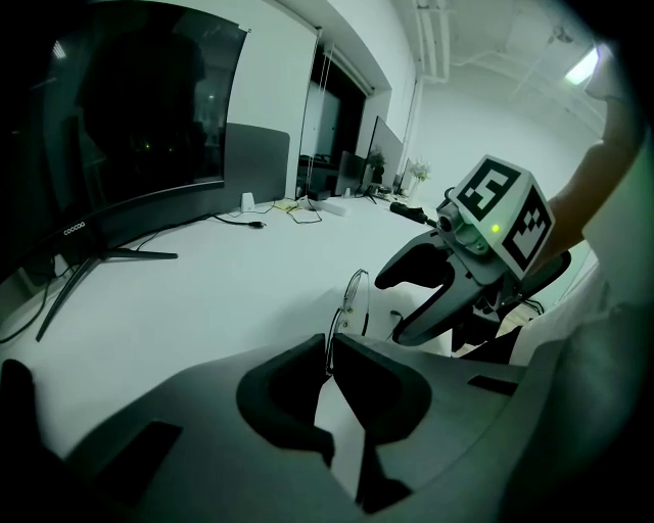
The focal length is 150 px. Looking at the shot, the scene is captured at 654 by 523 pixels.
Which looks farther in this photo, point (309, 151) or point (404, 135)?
point (404, 135)

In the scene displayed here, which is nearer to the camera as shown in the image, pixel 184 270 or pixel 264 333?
pixel 264 333

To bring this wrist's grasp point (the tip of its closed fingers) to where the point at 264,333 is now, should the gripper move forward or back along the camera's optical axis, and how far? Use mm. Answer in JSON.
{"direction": "forward", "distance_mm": 52}

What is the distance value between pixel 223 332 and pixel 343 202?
29.60 inches

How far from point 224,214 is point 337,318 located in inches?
17.63

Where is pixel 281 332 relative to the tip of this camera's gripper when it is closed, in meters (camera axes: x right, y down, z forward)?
(-0.063, 0.030, 0.058)

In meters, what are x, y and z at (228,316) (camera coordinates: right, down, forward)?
(-0.126, 0.069, 0.168)

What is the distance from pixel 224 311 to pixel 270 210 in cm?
39.7

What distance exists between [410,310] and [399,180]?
191.6 cm

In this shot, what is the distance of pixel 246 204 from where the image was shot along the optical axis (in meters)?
0.441

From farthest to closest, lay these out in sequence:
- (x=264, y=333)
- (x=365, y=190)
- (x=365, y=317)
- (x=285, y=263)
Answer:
1. (x=365, y=190)
2. (x=285, y=263)
3. (x=365, y=317)
4. (x=264, y=333)

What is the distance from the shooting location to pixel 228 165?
0.335 meters

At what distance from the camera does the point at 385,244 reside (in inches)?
16.43

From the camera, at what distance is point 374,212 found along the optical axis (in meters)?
0.712

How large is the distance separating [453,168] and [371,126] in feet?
5.861

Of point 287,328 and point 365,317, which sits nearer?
point 287,328

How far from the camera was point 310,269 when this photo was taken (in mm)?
273

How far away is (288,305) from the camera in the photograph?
0.200 metres

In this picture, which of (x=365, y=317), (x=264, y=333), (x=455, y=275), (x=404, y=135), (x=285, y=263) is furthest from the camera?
(x=404, y=135)

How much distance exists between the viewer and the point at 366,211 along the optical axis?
0.693 meters

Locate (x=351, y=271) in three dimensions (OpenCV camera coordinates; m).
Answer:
(0.042, 0.018, 0.288)

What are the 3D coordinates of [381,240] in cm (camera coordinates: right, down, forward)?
(15.5, -6.2, 43.5)

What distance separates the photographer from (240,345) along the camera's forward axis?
0.471ft

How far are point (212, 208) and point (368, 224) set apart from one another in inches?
19.97

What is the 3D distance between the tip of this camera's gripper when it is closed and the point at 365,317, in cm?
10.5

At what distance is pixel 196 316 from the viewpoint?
0.154 metres

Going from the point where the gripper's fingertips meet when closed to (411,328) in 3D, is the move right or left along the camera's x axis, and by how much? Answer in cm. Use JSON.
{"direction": "right", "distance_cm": 6.7}
